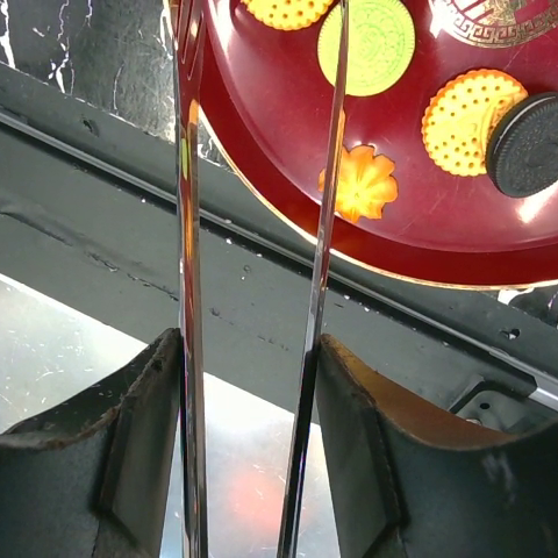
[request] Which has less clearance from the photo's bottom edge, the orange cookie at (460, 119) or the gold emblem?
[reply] the orange cookie
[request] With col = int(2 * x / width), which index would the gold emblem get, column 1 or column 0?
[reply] column 1
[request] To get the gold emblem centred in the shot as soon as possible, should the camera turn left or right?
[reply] right
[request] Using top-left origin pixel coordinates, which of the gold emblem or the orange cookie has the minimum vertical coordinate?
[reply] the gold emblem
